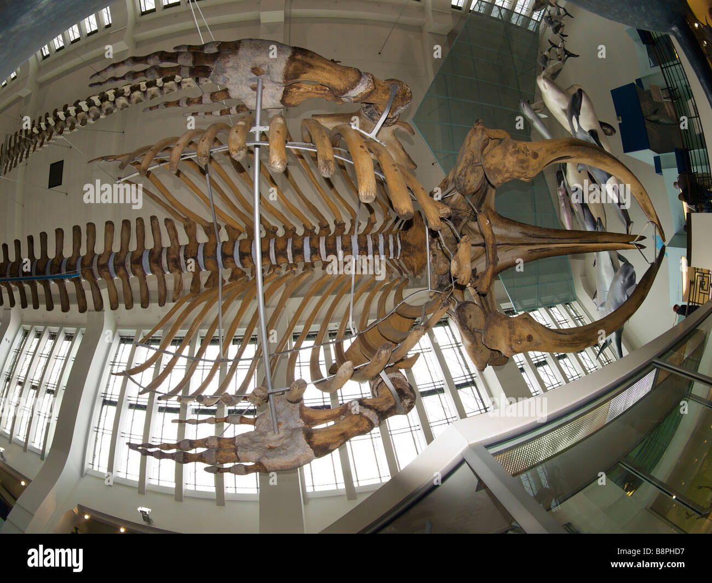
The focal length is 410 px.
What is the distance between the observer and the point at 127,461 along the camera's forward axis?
8719 mm

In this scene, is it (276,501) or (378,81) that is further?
(276,501)

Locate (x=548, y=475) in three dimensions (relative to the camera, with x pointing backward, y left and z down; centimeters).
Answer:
(-295, -138, 132)

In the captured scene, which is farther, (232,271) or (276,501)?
(276,501)

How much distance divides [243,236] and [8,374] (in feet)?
16.1

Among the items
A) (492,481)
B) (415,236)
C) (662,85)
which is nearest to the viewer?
(492,481)

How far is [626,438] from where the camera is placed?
3.27m

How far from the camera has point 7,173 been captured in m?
6.78

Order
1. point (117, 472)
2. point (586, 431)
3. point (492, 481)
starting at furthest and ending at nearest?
point (117, 472)
point (586, 431)
point (492, 481)

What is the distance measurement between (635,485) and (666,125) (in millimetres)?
6059

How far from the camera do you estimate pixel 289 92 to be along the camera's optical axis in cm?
354

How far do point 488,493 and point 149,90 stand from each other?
493 cm

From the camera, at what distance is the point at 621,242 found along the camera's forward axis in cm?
416

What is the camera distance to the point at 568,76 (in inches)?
323

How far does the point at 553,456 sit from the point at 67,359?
8.75m

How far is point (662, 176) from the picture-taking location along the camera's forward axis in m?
6.80

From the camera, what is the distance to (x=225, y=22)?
31.9ft

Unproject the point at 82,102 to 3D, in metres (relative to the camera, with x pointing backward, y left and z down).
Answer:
(-5.89, 3.91, -2.70)

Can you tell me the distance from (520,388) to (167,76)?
8622 mm

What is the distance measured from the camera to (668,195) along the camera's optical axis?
263 inches

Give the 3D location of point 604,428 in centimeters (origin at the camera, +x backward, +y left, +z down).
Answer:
(-337, -203, 113)

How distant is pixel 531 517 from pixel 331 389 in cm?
199
